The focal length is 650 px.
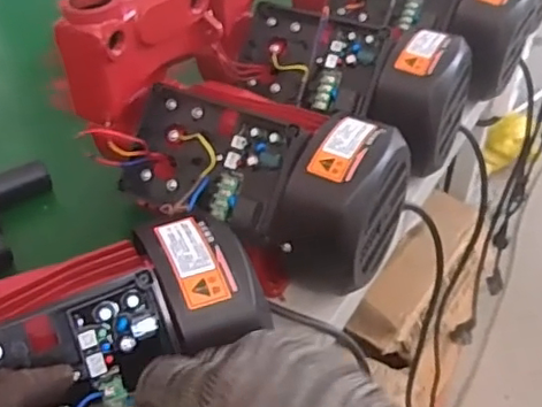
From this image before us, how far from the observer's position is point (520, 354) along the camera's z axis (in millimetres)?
1293

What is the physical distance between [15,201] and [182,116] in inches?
7.20

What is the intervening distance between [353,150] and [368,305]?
25.54 inches

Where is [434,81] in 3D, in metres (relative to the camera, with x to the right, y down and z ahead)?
(0.129, -0.098, 0.515)

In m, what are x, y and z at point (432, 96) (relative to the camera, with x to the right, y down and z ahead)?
(0.128, -0.086, 0.516)

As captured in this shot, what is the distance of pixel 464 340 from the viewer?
3.631ft

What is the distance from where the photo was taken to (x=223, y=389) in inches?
10.03

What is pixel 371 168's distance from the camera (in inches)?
17.17

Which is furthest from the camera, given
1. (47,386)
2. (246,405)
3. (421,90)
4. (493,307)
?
(493,307)

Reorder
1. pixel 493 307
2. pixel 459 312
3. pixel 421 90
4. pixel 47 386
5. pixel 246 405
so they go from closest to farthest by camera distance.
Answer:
pixel 246 405 → pixel 47 386 → pixel 421 90 → pixel 459 312 → pixel 493 307

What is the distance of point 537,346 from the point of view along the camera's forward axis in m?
1.304

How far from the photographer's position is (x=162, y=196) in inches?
19.21

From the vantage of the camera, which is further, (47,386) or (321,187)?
(321,187)

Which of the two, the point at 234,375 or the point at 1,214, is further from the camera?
the point at 1,214

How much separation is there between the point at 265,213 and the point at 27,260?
221mm

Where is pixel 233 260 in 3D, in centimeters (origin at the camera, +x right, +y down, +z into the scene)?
(-2.2, 3.2, 37.6)

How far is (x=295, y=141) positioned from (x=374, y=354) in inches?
24.09

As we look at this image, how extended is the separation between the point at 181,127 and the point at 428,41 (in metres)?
0.222

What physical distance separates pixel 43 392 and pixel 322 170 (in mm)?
218

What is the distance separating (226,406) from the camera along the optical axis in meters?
0.252

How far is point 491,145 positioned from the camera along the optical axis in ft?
5.070

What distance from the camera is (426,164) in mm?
551
